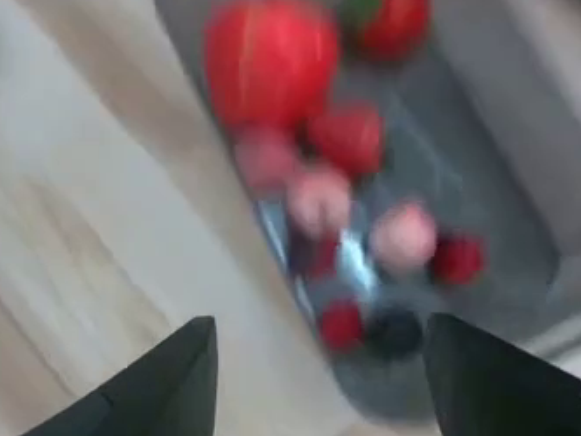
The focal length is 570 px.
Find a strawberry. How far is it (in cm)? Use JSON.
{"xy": [346, 129], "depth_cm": 25.0}
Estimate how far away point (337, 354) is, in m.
0.264
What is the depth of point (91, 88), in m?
0.291
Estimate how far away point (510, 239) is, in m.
0.274
